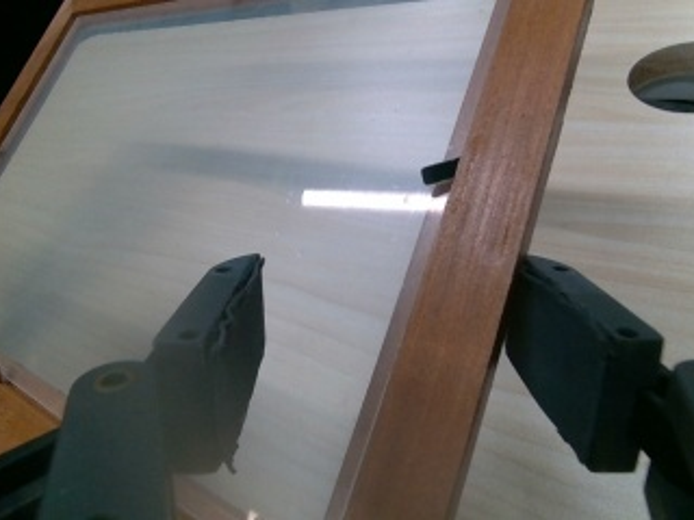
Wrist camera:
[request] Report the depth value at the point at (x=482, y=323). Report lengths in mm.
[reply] Its depth is about 83 millimeters.
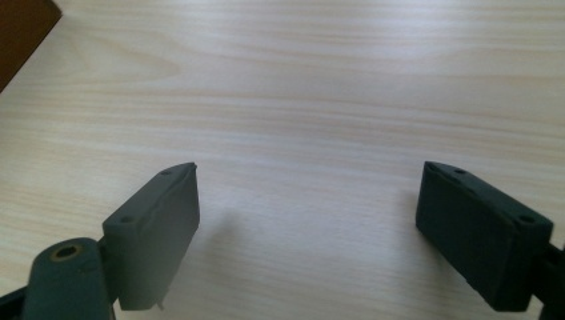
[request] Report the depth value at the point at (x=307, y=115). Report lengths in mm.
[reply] Its depth is about 132 millimeters.
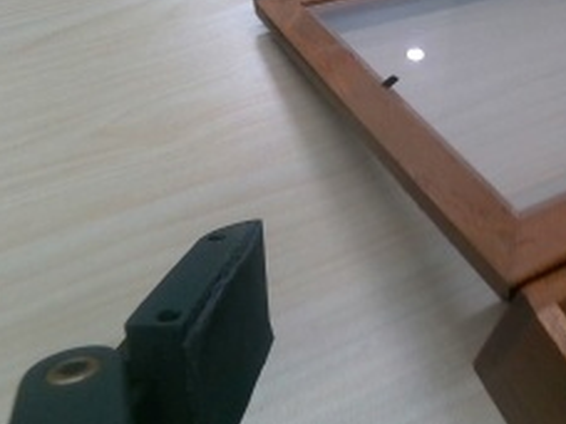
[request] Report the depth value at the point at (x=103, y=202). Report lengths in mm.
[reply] Its depth is about 212 millimeters.
